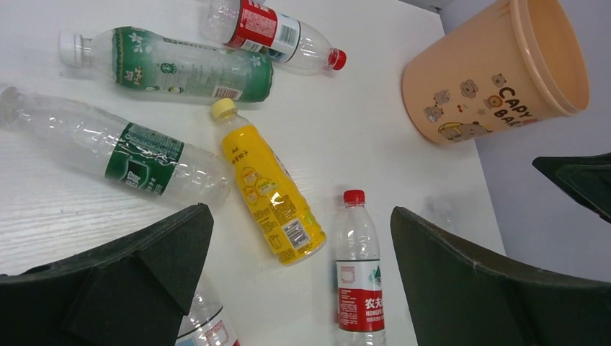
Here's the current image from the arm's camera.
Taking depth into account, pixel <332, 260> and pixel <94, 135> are thirty-four centimetres apart.
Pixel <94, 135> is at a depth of twenty-eight centimetres.
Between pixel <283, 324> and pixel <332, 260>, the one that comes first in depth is pixel <283, 324>.
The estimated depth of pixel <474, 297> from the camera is seven centimetres.
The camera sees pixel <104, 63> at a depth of thirty-one centimetres.
